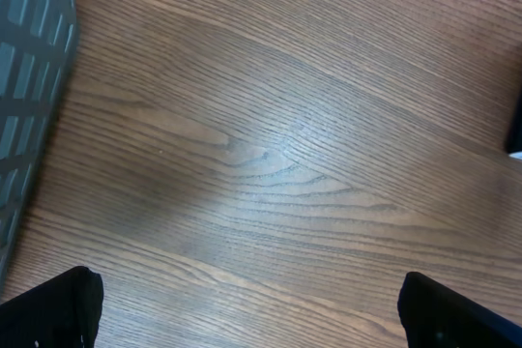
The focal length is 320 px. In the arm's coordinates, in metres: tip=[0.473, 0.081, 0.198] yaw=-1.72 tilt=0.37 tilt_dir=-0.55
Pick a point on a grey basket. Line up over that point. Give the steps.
Grey basket: pixel (7, 39)
Spot straight below the gripper: (214, 186)
Offset right in the image ≈ -0.102 m
Offset up in the image ≈ 0.090 m
Image right, in the arm's axes = (cos(yaw), sin(yaw)) = (cos(-1.72), sin(-1.72)) = (-0.149, -0.989)
Image up, in the arm's axes = (-sin(yaw), cos(yaw)) = (0.989, -0.149)
Move = offset right * image right + offset up * image up = -0.102 * (-0.149, -0.989) + 0.090 * (0.989, -0.149) = (0.104, 0.087) m
Goal = tip + move = (0.473, 0.081) + (0.104, 0.087) = (0.577, 0.168) m
Length of the move = sqrt(0.104^2 + 0.087^2) = 0.136 m
Lined up already (within 0.02 m)? 0.136 >= 0.02, so no
